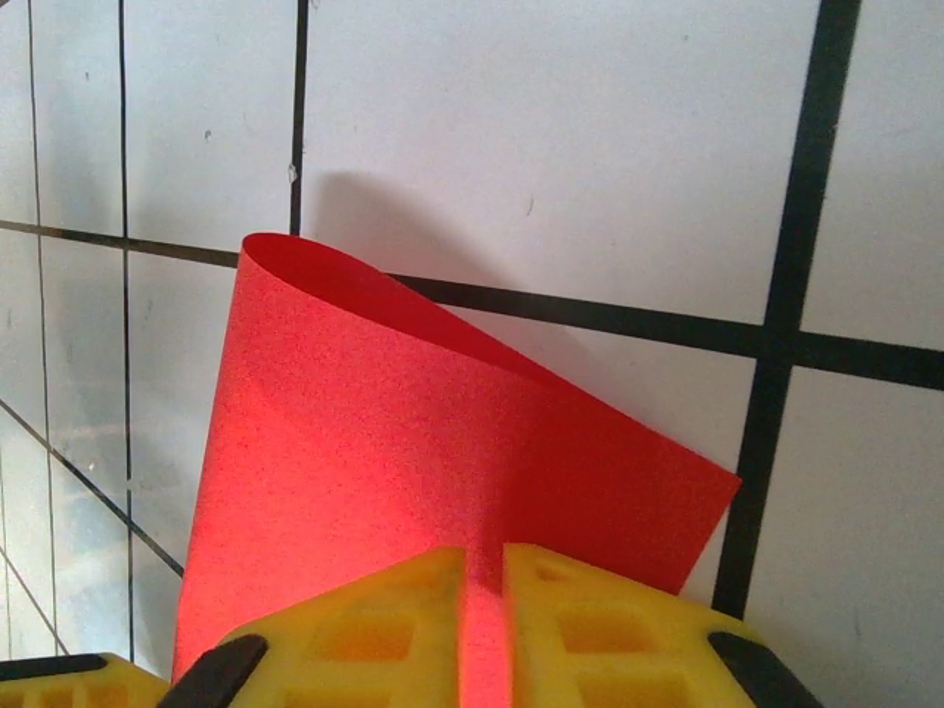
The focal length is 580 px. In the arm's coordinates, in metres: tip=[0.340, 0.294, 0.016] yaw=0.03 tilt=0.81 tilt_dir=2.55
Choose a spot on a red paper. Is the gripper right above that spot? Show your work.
Red paper: pixel (381, 434)
Spot straight below the gripper: (484, 575)
Offset right in the picture: about -0.015 m
Offset up in the picture: about 0.022 m
Picture right, in the arm's axes = (cos(yaw), sin(yaw)) = (cos(0.03), sin(0.03)) = (1.000, 0.030)
Picture up, in the arm's axes = (-sin(yaw), cos(yaw)) = (-0.030, 1.000)
Move = offset right * picture right + offset up * picture up = -0.015 * (1.000, 0.030) + 0.022 * (-0.030, 1.000) = (-0.016, 0.022) m
Target = tip + move = (0.340, 0.294) + (-0.016, 0.022) = (0.324, 0.316) m
Length of the move = sqrt((-0.016)^2 + 0.022^2) = 0.027 m
Lined up (within 0.02 m)? 0.027 >= 0.02, so no
